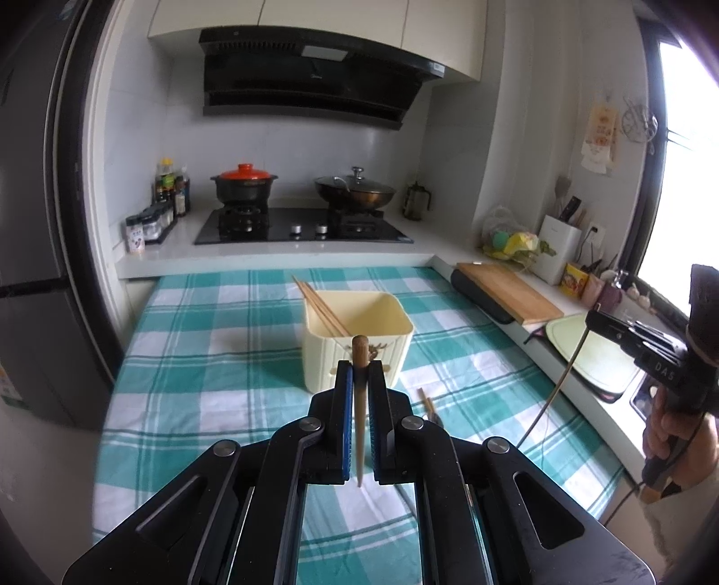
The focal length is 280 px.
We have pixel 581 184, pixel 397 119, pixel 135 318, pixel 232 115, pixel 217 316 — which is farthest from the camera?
pixel 397 119

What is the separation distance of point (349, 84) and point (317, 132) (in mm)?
285

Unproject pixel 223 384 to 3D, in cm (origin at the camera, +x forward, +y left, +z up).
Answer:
(41.1, 22.3, -14.5)

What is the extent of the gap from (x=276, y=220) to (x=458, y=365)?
0.822 m

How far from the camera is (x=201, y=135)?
3.025ft

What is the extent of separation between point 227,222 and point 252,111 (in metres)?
0.499

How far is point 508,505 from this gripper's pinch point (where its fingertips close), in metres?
0.098

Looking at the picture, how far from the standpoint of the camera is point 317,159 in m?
1.170

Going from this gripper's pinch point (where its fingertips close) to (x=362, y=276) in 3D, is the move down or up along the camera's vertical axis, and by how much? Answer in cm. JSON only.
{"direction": "up", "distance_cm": 9.9}

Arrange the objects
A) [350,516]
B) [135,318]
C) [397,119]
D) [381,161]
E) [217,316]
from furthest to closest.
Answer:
1. [381,161]
2. [397,119]
3. [135,318]
4. [217,316]
5. [350,516]

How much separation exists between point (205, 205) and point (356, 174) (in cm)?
69.8

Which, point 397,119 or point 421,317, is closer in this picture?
point 421,317

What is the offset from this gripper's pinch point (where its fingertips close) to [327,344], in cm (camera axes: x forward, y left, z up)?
(24.6, 4.1, -2.9)

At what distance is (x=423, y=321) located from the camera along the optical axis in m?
0.663

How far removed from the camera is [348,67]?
2.662 ft

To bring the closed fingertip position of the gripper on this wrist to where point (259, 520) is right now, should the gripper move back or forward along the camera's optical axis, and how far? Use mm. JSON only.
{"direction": "back", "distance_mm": 94}

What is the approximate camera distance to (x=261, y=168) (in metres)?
1.105

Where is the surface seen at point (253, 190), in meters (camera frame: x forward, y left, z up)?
(0.855, 0.356, 0.369)

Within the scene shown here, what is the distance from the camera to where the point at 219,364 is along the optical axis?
447mm

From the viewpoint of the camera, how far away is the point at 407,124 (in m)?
1.199

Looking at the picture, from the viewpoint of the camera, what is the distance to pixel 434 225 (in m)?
1.271

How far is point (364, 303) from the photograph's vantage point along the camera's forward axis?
503mm

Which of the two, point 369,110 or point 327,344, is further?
point 369,110

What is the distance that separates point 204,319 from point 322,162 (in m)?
0.952

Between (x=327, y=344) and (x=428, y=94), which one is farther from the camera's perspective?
(x=428, y=94)

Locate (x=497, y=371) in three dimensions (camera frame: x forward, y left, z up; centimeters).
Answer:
(53.4, -30.4, -16.0)

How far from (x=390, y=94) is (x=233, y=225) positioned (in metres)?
0.842
